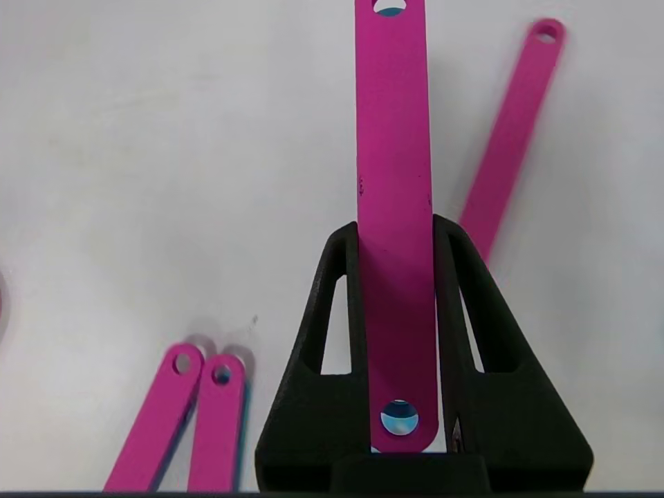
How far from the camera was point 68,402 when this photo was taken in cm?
23.0

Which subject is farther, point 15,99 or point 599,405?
point 15,99

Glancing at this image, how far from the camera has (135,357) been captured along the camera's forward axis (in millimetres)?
225

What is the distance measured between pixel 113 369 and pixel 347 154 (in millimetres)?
156

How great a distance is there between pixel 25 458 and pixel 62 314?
0.07 m

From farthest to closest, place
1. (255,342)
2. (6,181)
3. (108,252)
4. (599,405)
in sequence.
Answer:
(6,181), (108,252), (255,342), (599,405)

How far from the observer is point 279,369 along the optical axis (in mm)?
208

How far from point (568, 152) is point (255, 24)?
0.17m

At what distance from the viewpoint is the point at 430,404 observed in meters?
0.12

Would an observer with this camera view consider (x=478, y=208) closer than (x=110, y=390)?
Yes

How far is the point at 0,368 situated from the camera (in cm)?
24.2

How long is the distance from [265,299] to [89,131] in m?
0.14

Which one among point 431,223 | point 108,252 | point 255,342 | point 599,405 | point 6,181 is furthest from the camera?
point 6,181

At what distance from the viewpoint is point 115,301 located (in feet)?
0.77

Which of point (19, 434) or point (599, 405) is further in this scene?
point (19, 434)

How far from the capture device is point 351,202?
215 mm

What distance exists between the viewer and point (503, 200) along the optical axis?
0.19 m

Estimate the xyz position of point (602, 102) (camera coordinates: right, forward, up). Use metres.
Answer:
(0.123, 0.197, 0.066)

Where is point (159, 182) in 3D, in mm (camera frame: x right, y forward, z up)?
(-89, 240, 35)

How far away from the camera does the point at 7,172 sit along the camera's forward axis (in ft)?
0.86

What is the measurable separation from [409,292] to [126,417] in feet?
0.56

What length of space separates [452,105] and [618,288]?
0.362 feet

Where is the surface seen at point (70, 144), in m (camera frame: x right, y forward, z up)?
(-0.144, 0.257, 0.057)
